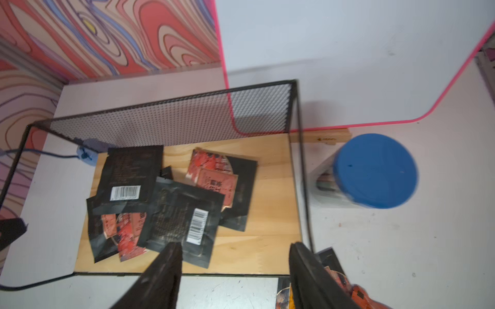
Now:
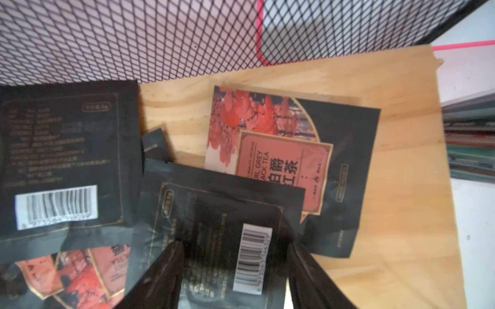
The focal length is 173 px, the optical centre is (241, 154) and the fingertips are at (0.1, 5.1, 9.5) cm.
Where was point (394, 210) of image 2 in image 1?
[267, 208]
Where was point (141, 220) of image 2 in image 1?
[152, 203]
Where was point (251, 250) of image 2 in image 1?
[197, 221]
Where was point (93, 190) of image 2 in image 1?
[139, 187]
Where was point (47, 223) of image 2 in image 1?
[120, 199]
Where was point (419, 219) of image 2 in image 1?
[280, 213]
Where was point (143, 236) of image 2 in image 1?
[152, 211]
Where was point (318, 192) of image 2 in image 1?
[230, 196]
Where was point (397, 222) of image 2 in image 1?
[268, 214]
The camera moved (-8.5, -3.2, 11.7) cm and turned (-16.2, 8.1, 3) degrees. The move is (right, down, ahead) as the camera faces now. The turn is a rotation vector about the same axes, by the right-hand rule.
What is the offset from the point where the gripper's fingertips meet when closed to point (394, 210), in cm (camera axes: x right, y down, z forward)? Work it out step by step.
Match in image 1: (267, 208)
Lens distortion: small
Without the rotation = (267, 208) rotated by (16.2, -8.1, -3) degrees = (243, 156)
Disparity in x = 243 - 394 = -151 px
Pixels from centre = 243 - 241 = 2 px
Depth = (focal length * move right - pixels from centre * move ahead) / disparity = (173 * (-8.5) - 2 * 11.7) / (-151) = (-1470.5 - 23.4) / (-151) = -1493.9 / (-151) = 9.9 cm
Right of the camera ≈ 8.8 cm
Down from the camera ≈ 3.0 cm
Offset = (right, down, depth) - fingertips = (8.8, 3.0, 9.9) - (0.1, 5.1, 9.5) = (8.7, -2.1, 0.4) cm
If I closed now, would that point be between the fingertips? no
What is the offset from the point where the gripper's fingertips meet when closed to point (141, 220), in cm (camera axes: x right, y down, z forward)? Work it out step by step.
Match in image 1: (152, 203)
Lens distortion: small
Without the rotation = (152, 203) rotated by (16.2, -8.1, -3) degrees = (125, 160)
Disparity in y = 160 - 220 = -60 px
Pixels from centre = 160 - 154 = 6 px
Depth = (focal length * move down - pixels from centre * move ahead) / disparity = (173 * (-3.2) - 6 * 11.7) / (-60) = (-553.6 - 70.2) / (-60) = -623.8 / (-60) = 10.4 cm
Right of the camera ≈ -6.0 cm
Down from the camera ≈ 3.7 cm
Offset = (right, down, depth) - fingertips = (-6.0, 3.7, 10.4) - (0.1, 5.1, 9.5) = (-6.1, -1.4, 0.9) cm
If I closed now, would that point be between the fingertips? no
